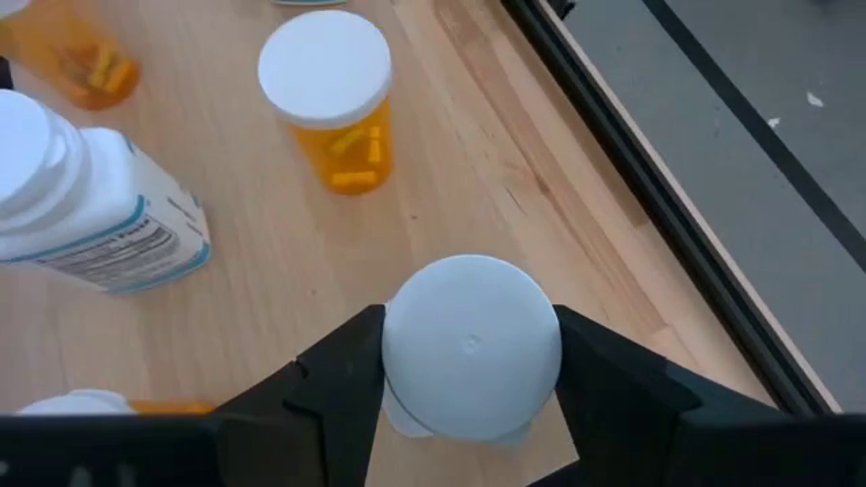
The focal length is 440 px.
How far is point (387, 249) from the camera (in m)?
0.198
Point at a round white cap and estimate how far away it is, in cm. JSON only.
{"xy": [470, 333], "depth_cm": 9.5}
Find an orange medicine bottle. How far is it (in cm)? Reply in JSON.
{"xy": [326, 53], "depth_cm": 15.0}
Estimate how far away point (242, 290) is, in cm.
19.2
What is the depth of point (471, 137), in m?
0.383
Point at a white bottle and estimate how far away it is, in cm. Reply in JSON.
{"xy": [103, 222], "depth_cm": 13.8}
